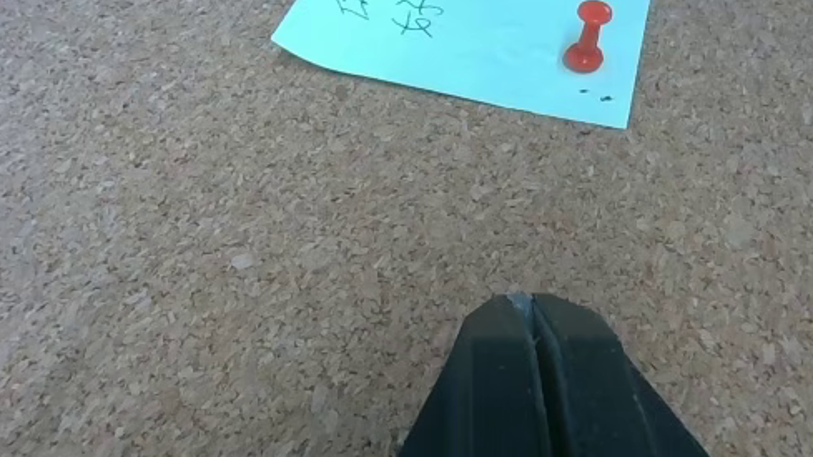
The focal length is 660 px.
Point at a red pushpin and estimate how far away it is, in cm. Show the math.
Location: (586, 32)
Edge pixels: (580, 71), (594, 1)
Apparent size = √((594 - 580)² + (71 - 1)²) = 71 px
True size ≈ 1.4 cm
Distance from the camera = focal length · true size / apparent size = 660 · 1.4 / 71 = 13.0 cm
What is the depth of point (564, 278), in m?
0.111
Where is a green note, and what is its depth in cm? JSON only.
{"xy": [466, 22], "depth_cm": 14.9}
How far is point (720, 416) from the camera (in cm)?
9.7
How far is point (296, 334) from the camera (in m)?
0.106
